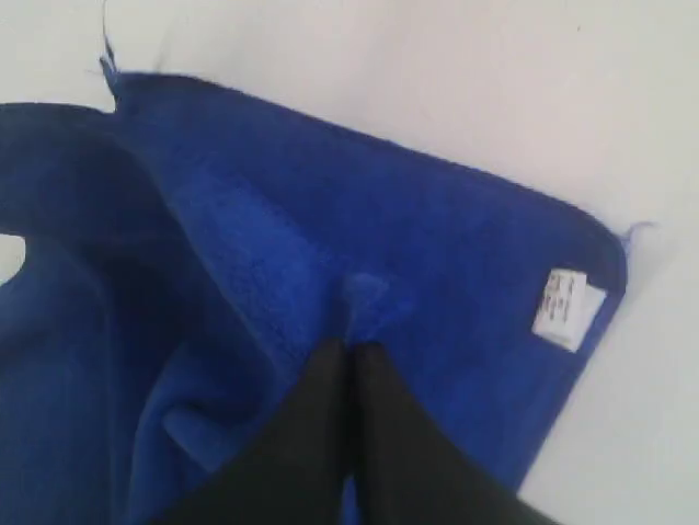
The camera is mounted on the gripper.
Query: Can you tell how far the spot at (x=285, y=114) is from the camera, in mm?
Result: 279 millimetres.
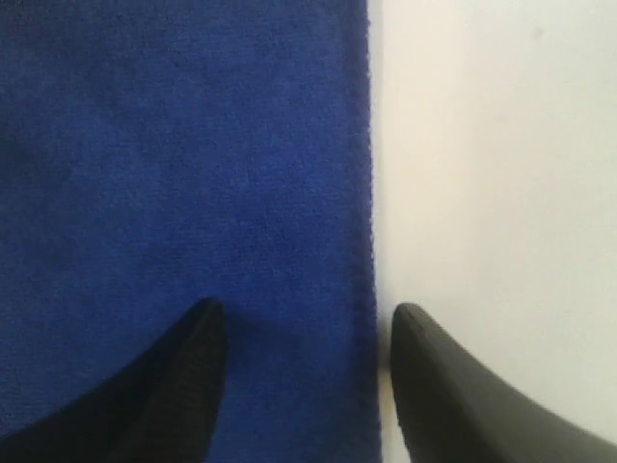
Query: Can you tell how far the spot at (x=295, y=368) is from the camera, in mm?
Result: 121 millimetres.
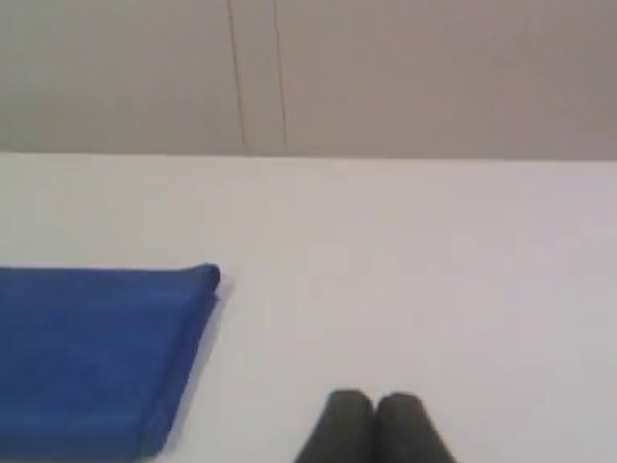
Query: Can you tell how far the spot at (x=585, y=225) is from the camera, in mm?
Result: 616 millimetres.
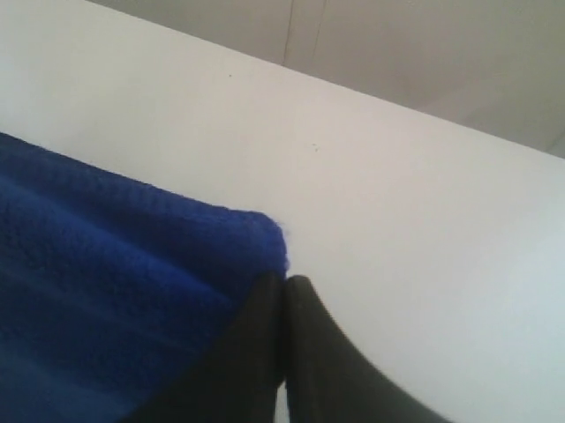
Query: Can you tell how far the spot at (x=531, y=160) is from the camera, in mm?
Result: 422 millimetres.
